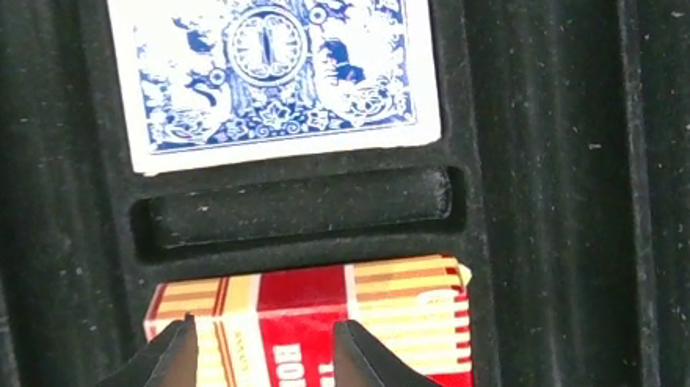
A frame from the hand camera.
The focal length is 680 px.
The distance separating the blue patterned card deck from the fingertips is 9 cm.
